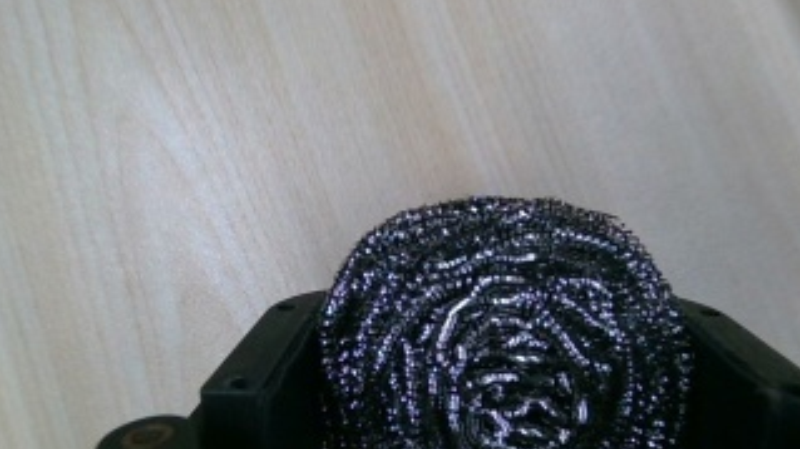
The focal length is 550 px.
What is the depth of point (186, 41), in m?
0.126
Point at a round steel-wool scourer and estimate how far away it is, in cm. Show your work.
Location: (507, 354)
Opposite edges: (327, 387), (685, 387)
Size in pixels = 685 - 327 = 358 px
Physical size ≈ 4.5 cm
Depth = focal length * physical size / size in pixels = 550 * 4.5 / 358 = 6.9 cm
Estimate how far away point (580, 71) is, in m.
0.123
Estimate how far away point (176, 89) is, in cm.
12.6
